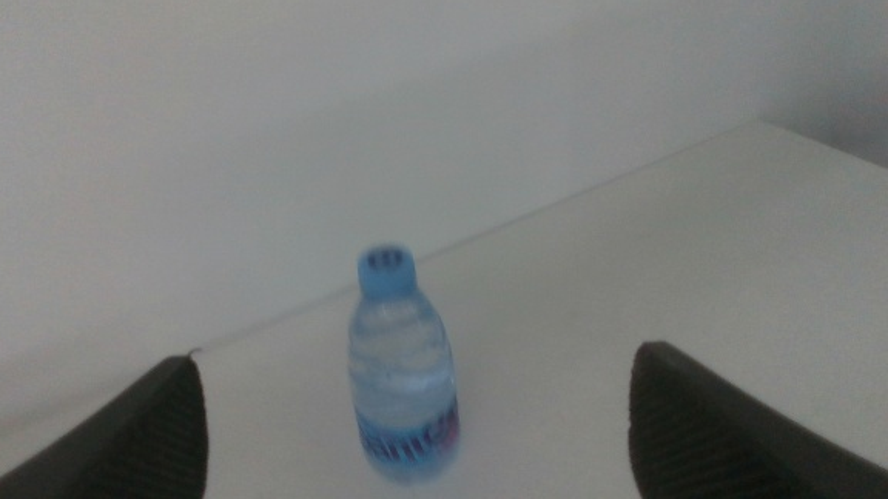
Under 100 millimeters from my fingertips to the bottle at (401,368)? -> nope
